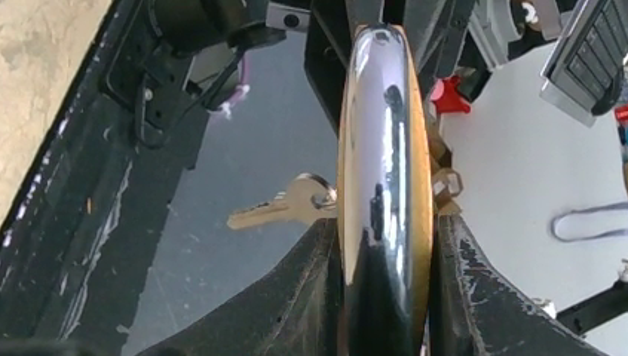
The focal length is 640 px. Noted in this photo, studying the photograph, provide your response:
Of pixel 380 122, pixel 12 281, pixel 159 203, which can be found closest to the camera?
pixel 380 122

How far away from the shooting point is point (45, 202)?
47.5cm

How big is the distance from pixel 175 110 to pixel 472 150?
9.013 feet

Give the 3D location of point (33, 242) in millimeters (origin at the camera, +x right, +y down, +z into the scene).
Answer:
(-181, 41, 464)

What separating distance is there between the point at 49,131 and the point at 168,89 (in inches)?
4.36

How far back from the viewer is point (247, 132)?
0.669 m

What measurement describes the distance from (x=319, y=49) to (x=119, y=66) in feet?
1.107

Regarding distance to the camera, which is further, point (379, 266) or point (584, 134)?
point (584, 134)

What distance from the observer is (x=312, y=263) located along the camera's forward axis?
112 mm

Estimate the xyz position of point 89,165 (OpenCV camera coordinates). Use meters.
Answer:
(-0.162, -0.011, 0.508)

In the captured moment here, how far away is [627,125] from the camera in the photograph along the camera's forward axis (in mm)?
3147

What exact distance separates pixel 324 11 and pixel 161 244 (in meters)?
0.360

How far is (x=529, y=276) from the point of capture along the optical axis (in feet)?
8.885

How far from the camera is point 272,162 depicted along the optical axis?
698 millimetres

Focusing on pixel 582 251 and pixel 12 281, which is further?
pixel 582 251

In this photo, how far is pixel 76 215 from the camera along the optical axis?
0.493m

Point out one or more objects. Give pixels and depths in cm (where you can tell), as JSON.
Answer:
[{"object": "spare key", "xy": [285, 203]}, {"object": "steel shackle", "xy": [383, 187], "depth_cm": 11.4}]

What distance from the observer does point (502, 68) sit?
3.338 metres
